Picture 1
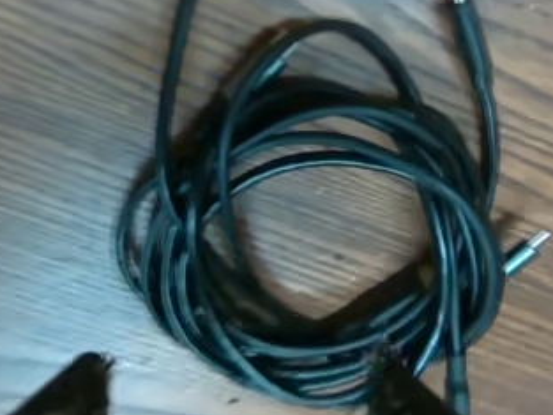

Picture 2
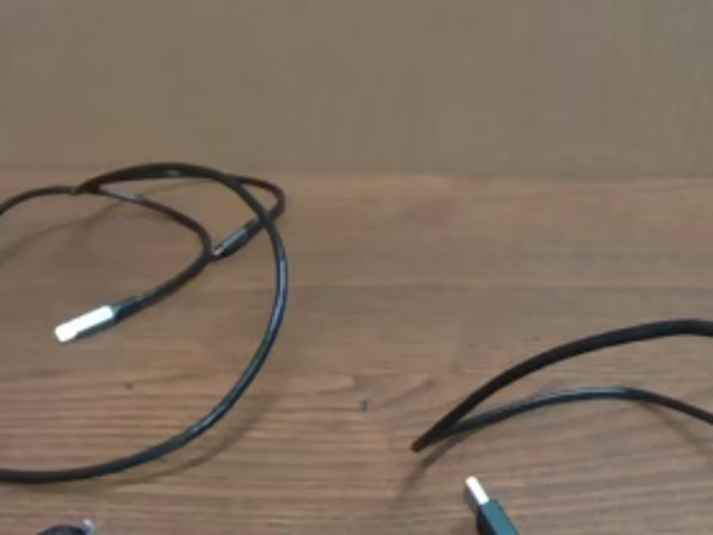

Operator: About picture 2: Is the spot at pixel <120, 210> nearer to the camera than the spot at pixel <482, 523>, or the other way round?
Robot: The spot at pixel <482, 523>
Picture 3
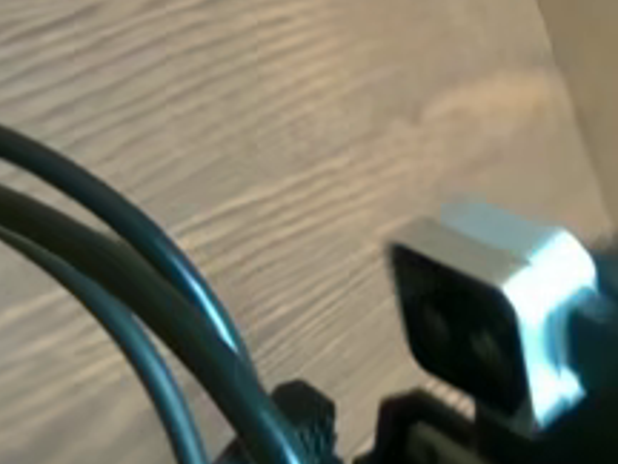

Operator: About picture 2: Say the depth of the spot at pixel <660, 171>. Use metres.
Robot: 0.593 meters
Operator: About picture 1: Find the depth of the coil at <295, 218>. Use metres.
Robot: 0.204 meters
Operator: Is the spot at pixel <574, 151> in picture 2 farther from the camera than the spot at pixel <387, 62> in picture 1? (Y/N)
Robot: Y
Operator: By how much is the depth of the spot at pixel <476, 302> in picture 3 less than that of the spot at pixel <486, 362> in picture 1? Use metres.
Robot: 0.041 meters
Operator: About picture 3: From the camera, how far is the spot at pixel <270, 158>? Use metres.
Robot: 0.558 meters
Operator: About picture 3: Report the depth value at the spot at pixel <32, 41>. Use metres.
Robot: 0.456 meters
